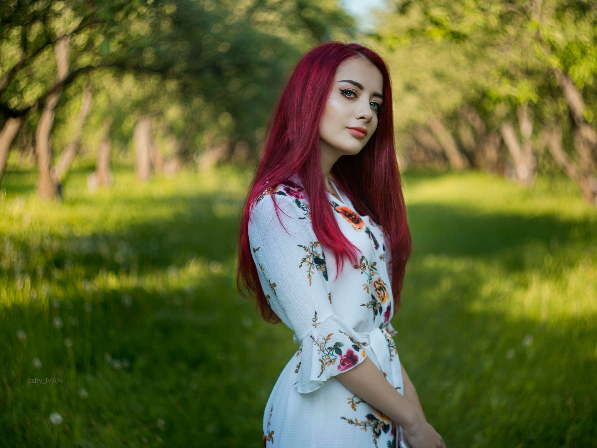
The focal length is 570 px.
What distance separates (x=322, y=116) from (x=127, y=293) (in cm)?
416

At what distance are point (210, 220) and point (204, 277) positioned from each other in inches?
199

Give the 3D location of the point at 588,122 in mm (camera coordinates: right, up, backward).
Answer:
(5107, 1779, -9990)

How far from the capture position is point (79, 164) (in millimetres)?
27388

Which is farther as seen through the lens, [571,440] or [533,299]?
[533,299]

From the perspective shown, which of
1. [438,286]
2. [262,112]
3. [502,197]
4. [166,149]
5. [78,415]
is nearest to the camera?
[78,415]

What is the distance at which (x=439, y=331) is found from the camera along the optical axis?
6076 mm

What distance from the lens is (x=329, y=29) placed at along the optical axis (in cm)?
1630

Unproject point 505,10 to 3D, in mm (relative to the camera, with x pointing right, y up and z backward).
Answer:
(3031, 3135, -8340)

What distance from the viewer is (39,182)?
11001 mm

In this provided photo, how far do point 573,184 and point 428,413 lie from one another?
599 inches

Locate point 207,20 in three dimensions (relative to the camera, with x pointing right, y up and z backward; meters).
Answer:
(-1.52, 3.40, -9.56)

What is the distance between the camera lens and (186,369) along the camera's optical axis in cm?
478

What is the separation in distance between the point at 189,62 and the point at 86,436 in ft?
24.7

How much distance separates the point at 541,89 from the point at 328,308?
11861 mm

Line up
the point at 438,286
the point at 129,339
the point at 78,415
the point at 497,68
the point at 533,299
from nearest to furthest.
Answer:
1. the point at 78,415
2. the point at 129,339
3. the point at 533,299
4. the point at 438,286
5. the point at 497,68

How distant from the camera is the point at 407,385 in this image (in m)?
2.14

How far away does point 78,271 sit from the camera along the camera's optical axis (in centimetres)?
586

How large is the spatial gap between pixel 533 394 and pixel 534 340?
96 centimetres

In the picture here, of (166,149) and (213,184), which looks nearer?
(213,184)

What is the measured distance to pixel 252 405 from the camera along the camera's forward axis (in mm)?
4524

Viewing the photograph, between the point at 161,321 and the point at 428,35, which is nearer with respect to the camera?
the point at 161,321

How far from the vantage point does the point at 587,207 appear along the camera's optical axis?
40.0 ft
